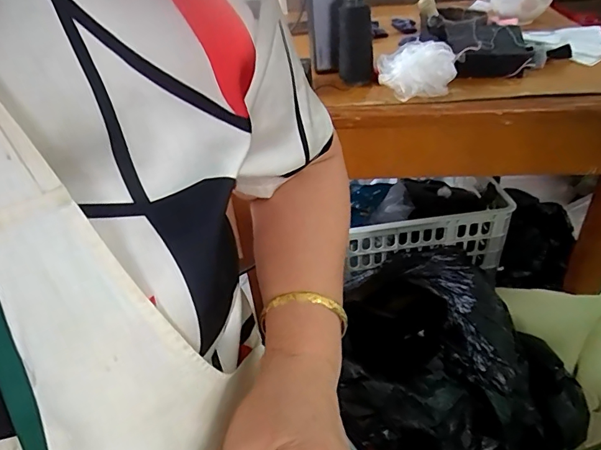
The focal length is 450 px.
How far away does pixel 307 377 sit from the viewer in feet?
0.85

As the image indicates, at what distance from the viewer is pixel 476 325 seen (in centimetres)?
61.8

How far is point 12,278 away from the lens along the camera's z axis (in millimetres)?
154

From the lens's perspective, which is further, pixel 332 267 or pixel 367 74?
pixel 367 74

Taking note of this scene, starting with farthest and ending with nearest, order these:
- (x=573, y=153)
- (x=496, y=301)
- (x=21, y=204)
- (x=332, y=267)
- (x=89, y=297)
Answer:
(x=496, y=301) → (x=573, y=153) → (x=332, y=267) → (x=89, y=297) → (x=21, y=204)

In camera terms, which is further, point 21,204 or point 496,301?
point 496,301

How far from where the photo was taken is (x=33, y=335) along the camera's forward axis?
0.532 ft

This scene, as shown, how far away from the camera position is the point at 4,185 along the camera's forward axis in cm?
14.4

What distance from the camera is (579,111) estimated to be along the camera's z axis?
1.852ft

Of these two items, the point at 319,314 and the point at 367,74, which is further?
the point at 367,74

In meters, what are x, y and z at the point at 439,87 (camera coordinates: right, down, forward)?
(0.179, -0.177, 0.577)

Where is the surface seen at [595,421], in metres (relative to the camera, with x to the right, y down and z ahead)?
(0.458, 0.307, 0.687)

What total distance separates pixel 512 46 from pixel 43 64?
0.66 m

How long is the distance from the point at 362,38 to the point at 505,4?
0.41 metres

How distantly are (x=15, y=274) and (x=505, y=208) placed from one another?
89.2cm

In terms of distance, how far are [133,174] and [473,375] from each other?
640 millimetres

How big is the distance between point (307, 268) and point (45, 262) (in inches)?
7.40

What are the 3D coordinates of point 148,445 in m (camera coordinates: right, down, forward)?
(-0.069, 0.100, 0.205)

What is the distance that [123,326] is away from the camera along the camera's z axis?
0.18 meters

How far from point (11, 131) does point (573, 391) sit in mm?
772

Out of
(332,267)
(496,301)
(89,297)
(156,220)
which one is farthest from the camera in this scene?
(496,301)

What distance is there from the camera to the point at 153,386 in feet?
0.65

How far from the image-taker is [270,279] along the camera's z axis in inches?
12.17
